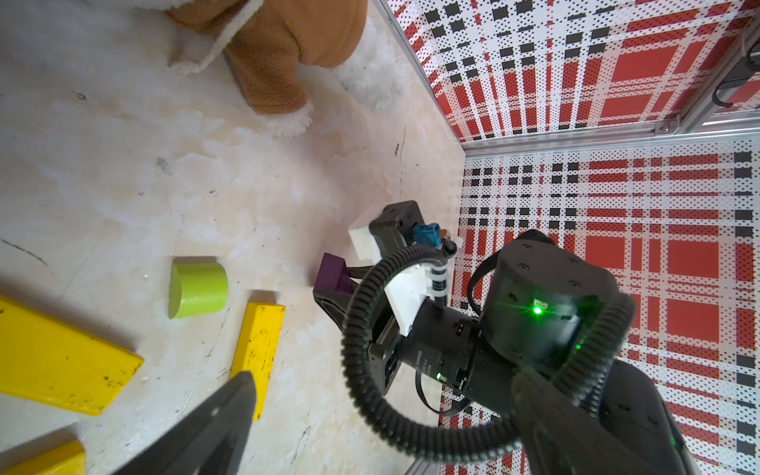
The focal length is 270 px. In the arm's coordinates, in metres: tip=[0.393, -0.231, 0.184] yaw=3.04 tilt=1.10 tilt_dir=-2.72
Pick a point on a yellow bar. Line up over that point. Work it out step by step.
Yellow bar: pixel (259, 341)
Spot straight below the gripper: (178, 317)
Offset right in the picture: about 0.056 m
Offset up in the picture: about -0.034 m
Picture right, in the arm's axes = (cos(yaw), sin(yaw)) = (cos(3.04), sin(3.04)) = (-0.995, 0.101)
Picture up, in the arm's axes = (-sin(yaw), cos(yaw)) = (-0.101, -0.995)
Move = offset right * picture right + offset up * picture up = 0.056 * (-0.995, 0.101) + (-0.034) * (-0.101, -0.995) = (-0.052, 0.039) m
Target = tip + move = (0.393, -0.231) + (-0.052, 0.039) = (0.341, -0.192) m
Distance to move = sqrt((-0.052)^2 + 0.039^2) = 0.065 m
Lined up before the move (within 0.02 m)? 0.065 >= 0.02, so no
